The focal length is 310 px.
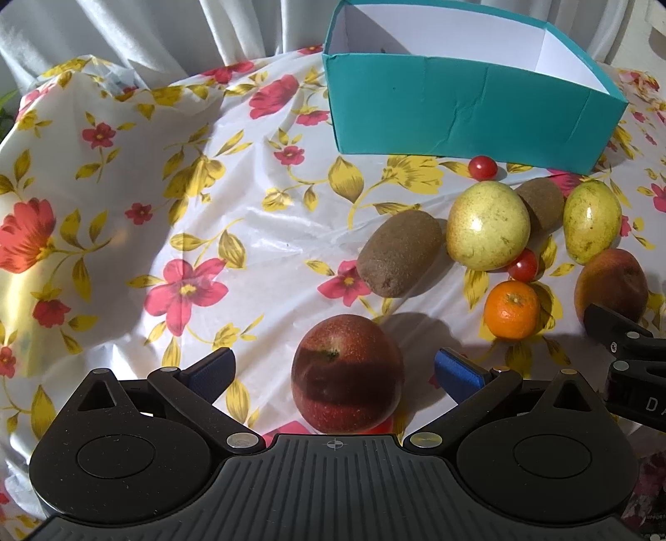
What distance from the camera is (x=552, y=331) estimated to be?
19.2 cm

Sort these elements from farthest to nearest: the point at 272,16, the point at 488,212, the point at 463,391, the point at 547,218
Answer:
the point at 272,16 > the point at 547,218 > the point at 488,212 > the point at 463,391

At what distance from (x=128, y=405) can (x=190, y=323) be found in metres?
0.18

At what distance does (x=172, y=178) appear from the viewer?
1.009ft

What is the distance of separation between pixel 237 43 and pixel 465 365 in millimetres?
493

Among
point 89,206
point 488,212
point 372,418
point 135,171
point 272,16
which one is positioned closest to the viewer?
point 372,418

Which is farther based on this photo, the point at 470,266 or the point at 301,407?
the point at 470,266

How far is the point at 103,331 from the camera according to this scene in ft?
0.74

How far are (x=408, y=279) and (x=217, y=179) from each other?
0.22 m

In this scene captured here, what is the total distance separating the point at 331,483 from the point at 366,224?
0.22 m

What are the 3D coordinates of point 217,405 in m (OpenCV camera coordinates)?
(-0.084, 0.095, 0.201)

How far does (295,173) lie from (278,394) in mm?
197

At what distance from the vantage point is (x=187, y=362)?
0.22 metres

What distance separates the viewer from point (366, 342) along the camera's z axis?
0.15 meters

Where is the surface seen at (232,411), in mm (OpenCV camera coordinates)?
(-72, 97, 199)

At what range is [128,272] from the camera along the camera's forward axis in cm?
26.1

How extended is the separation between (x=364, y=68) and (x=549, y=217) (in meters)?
0.18

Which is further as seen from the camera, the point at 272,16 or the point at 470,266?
the point at 272,16

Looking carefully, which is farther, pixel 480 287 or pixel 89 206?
pixel 89 206

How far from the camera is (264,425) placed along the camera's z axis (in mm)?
190

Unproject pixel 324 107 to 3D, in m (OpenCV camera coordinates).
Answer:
(-0.011, -0.196, 0.326)

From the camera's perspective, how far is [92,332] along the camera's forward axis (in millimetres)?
220

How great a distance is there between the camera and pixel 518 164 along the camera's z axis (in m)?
0.26
